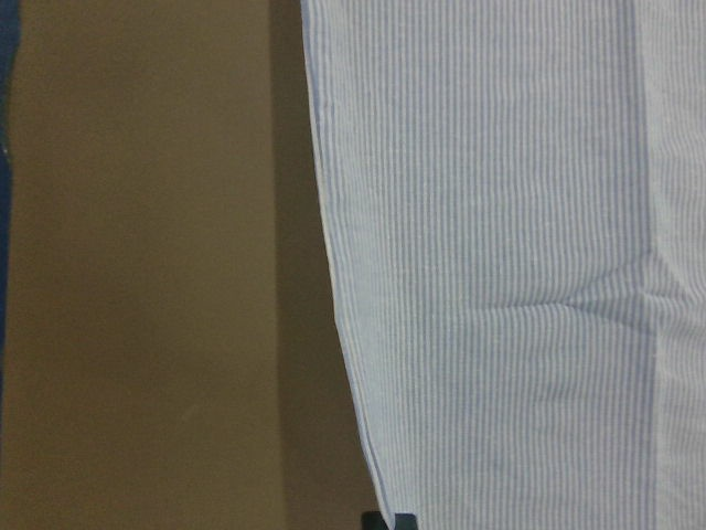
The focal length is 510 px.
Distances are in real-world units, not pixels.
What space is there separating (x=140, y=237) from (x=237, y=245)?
3.3 cm

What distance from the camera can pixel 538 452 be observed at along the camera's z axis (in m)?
0.19

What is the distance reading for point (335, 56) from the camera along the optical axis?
0.18m

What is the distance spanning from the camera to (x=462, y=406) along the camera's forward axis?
0.617ft

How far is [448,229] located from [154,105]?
113mm

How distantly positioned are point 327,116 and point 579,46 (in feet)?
0.33

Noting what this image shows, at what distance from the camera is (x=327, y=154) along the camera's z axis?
0.601ft

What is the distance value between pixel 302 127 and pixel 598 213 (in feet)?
0.38

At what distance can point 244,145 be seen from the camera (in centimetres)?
18.3

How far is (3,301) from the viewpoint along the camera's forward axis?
0.569 ft

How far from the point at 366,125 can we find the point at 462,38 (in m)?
0.05

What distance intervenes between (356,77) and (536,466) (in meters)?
0.16

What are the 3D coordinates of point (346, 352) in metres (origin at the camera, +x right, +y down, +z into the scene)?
(-0.002, 0.029, 0.178)

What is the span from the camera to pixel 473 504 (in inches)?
7.41

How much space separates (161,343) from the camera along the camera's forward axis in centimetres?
17.9

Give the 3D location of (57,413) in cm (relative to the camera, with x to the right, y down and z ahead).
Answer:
(-10.1, 5.0, 17.5)

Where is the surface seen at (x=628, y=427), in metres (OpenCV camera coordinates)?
(0.104, 0.061, 0.194)

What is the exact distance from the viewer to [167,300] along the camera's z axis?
17.9 cm
